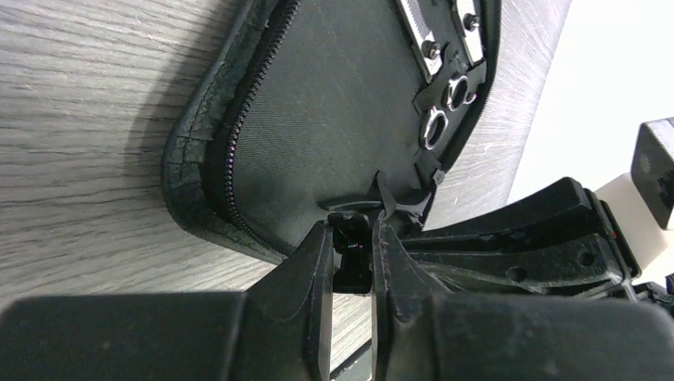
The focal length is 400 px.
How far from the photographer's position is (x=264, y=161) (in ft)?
0.471

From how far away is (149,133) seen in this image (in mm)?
109

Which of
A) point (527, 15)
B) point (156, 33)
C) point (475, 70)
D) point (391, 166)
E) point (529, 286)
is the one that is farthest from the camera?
point (527, 15)

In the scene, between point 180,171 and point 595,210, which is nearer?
point 180,171

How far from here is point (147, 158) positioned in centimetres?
11.1

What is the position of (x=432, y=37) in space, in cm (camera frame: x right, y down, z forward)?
(4.9, -7.9, 20.3)

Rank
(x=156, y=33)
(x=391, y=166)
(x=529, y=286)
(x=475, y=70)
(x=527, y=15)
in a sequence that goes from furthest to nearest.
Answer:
(x=527, y=15) > (x=475, y=70) > (x=391, y=166) > (x=529, y=286) > (x=156, y=33)

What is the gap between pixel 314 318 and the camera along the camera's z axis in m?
0.082

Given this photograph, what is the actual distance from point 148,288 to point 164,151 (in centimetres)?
4.4

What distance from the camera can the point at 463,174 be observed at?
1.276 feet

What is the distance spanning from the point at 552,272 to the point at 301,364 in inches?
6.58

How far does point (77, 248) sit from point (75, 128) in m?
0.031

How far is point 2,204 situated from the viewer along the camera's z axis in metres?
0.087

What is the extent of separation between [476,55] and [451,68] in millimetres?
26

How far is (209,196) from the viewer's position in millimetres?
123

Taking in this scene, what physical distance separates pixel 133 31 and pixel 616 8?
75.2cm

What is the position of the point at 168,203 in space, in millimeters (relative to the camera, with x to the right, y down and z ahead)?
(-46, 4, 113)

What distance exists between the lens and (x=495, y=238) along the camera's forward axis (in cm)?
21.9

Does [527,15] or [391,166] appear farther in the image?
[527,15]

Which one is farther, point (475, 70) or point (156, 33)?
point (475, 70)

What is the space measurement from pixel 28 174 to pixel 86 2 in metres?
0.039

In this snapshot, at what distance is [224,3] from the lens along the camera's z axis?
11.4 cm

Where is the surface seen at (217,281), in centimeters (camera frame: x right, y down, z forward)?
(-4.3, 3.3, 14.8)
